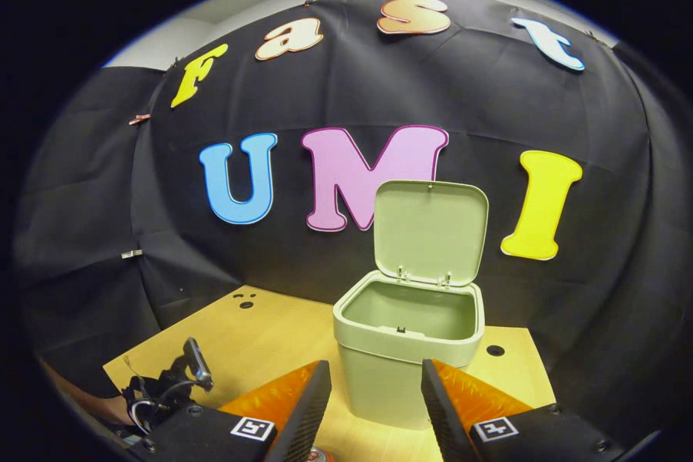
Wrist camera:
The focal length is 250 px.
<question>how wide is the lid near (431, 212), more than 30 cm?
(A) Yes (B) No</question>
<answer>(B)</answer>
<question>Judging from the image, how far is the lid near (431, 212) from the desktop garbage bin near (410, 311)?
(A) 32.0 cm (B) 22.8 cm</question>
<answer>(B)</answer>
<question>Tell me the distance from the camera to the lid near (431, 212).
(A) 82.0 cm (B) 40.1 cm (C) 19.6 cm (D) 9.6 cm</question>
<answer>(B)</answer>
